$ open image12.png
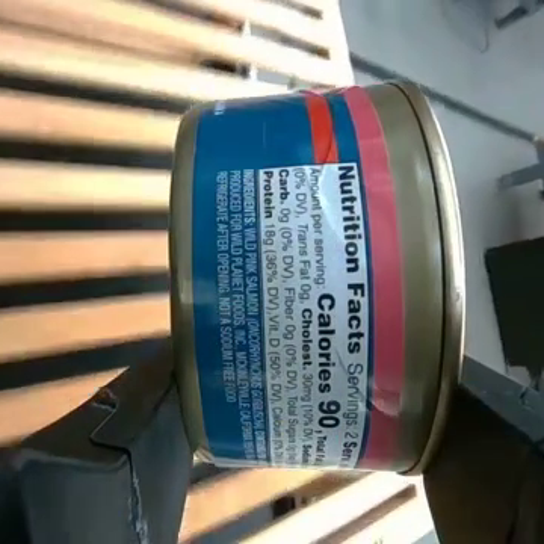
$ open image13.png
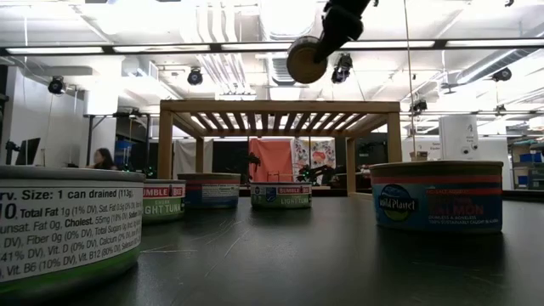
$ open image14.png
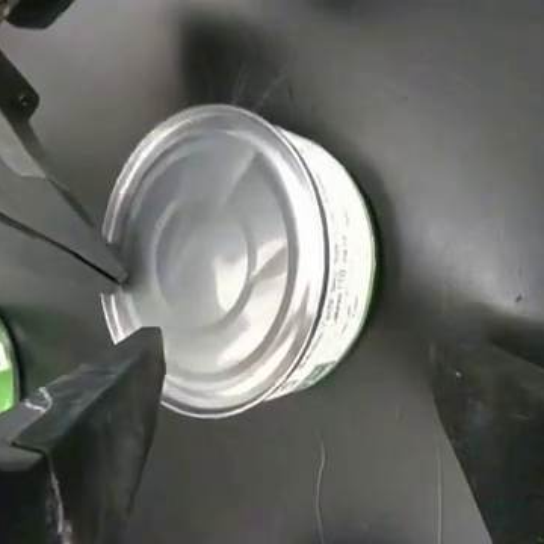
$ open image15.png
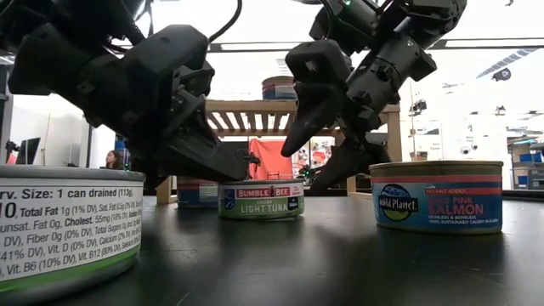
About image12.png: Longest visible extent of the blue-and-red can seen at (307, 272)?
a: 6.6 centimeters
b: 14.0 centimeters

a

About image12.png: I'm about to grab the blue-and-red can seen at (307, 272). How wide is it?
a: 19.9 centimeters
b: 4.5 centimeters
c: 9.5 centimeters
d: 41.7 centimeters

b

